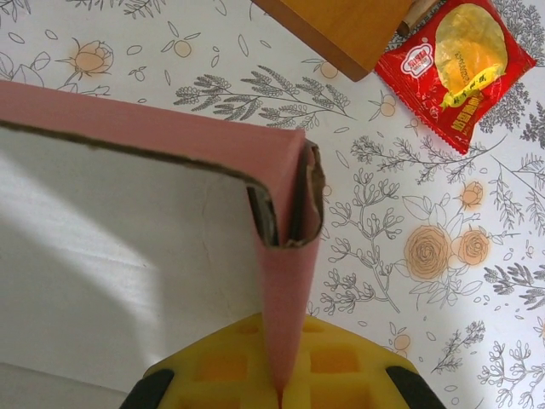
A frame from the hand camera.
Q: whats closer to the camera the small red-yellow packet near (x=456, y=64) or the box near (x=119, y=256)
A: the box
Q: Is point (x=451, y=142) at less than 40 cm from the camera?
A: yes
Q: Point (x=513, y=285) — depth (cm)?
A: about 25.8 cm
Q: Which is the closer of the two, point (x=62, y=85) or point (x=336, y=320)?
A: point (x=62, y=85)
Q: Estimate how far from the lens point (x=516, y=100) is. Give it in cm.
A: about 25.2 cm
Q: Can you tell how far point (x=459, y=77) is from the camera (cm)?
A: about 22.1 cm
